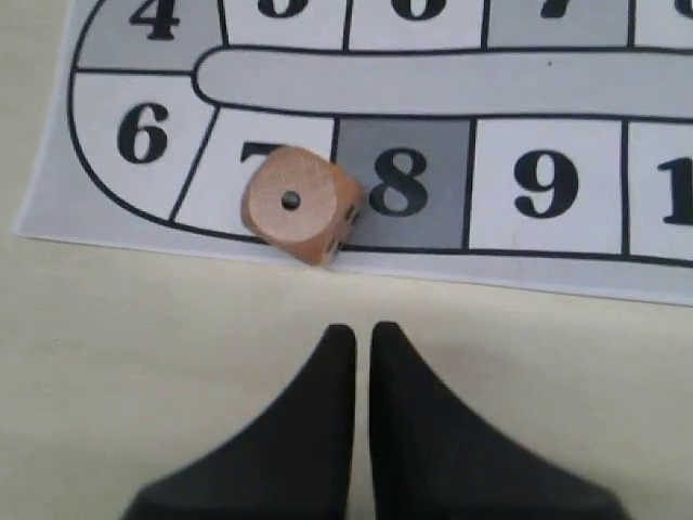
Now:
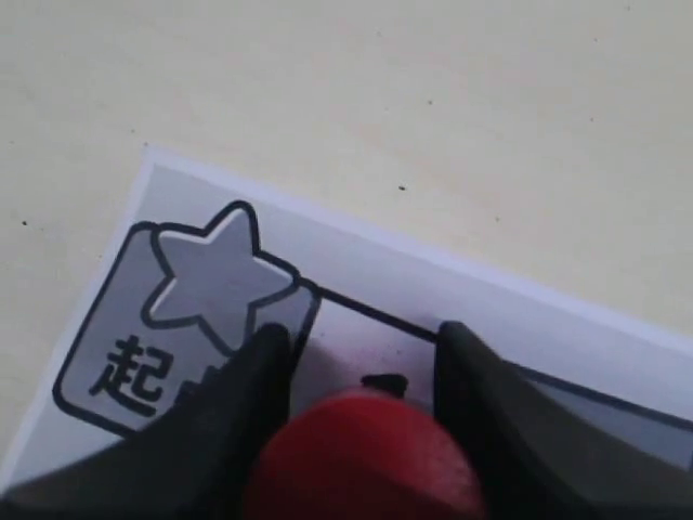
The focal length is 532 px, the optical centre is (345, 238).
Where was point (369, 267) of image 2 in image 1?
out of view
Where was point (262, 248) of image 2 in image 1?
out of view
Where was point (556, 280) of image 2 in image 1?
out of view
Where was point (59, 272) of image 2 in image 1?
out of view
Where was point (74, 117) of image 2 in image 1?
out of view
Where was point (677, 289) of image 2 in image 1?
out of view
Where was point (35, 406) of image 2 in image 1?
out of view
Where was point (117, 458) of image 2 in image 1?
on the gripper
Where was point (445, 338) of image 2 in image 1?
on the gripper
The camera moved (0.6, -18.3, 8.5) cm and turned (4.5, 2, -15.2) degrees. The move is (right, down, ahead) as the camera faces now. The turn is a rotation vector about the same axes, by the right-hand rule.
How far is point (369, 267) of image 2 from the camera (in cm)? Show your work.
Match in image 1: out of view, so can't triangulate
Depth: about 13.5 cm
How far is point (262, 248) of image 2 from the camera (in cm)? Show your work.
Match in image 1: out of view, so can't triangulate
Depth: about 13.7 cm
